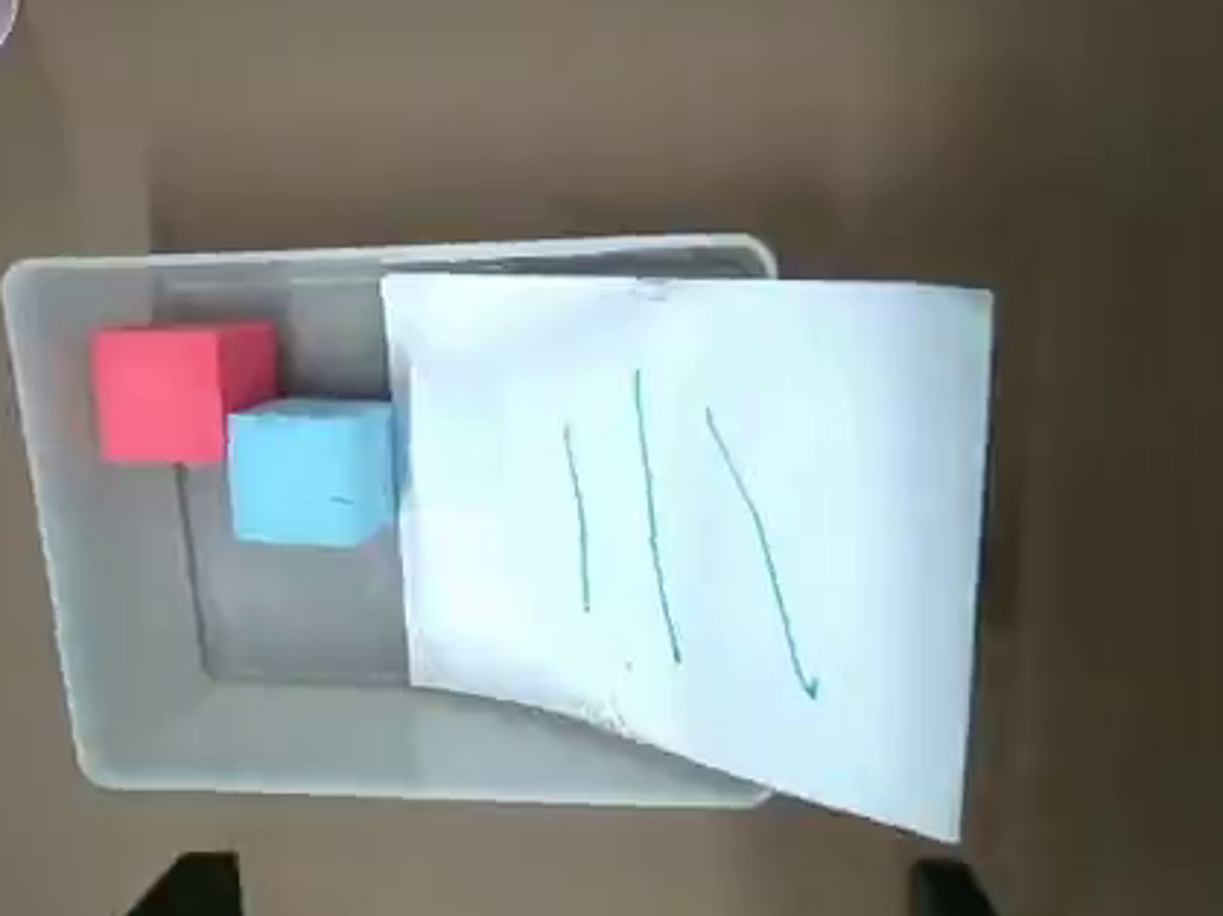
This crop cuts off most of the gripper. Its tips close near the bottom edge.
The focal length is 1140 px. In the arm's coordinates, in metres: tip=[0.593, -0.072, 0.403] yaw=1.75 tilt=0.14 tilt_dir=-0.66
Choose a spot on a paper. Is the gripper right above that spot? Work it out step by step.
Paper: at (690, 517)
Where the gripper would land: (714, 460)
Gap right in the picture ~ -0.010 m
Gap up in the picture ~ -0.027 m
Picture right, in the arm's axes = (cos(yaw), sin(yaw)) = (cos(1.75), sin(1.75)) = (-0.178, 0.984)
Picture up, in the arm's axes = (-sin(yaw), cos(yaw)) = (-0.984, -0.178)
Move = gap right * picture right + gap up * picture up = -0.010 * (-0.178, 0.984) + (-0.027) * (-0.984, -0.178) = (0.028, -0.005) m
New position = tip + move = (0.593, -0.072) + (0.028, -0.005) = (0.621, -0.077) m
Distance to move = sqrt(0.028**2 + (-0.005)**2) = 0.028 m
Lined up (within 0.02 m)? 0.028 >= 0.02, so no
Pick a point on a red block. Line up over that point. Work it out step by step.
Red block: at (164, 380)
Where the gripper would land: (714, 460)
Gap right in the picture ~ -0.250 m
Gap up in the picture ~ 0.029 m
Picture right, in the arm's axes = (cos(yaw), sin(yaw)) = (cos(1.75), sin(1.75)) = (-0.178, 0.984)
Picture up, in the arm's axes = (-sin(yaw), cos(yaw)) = (-0.984, -0.178)
Move = gap right * picture right + gap up * picture up = -0.250 * (-0.178, 0.984) + 0.029 * (-0.984, -0.178) = (0.016, -0.251) m
New position = tip + move = (0.593, -0.072) + (0.016, -0.251) = (0.609, -0.323) m
Distance to move = sqrt(0.016**2 + (-0.251)**2) = 0.252 m
Lined up before the move (within 0.02 m)? 0.252 >= 0.02, so no
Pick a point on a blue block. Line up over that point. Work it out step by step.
Blue block: at (307, 459)
Where the gripper would land: (714, 460)
Gap right in the picture ~ -0.186 m
Gap up in the picture ~ -0.007 m
Picture right, in the arm's axes = (cos(yaw), sin(yaw)) = (cos(1.75), sin(1.75)) = (-0.178, 0.984)
Picture up, in the arm's axes = (-sin(yaw), cos(yaw)) = (-0.984, -0.178)
Move = gap right * picture right + gap up * picture up = -0.186 * (-0.178, 0.984) + (-0.007) * (-0.984, -0.178) = (0.040, -0.182) m
New position = tip + move = (0.593, -0.072) + (0.040, -0.182) = (0.633, -0.254) m
Distance to move = sqrt(0.040**2 + (-0.182)**2) = 0.186 m
Lined up before the move (within 0.02 m)? 0.186 >= 0.02, so no
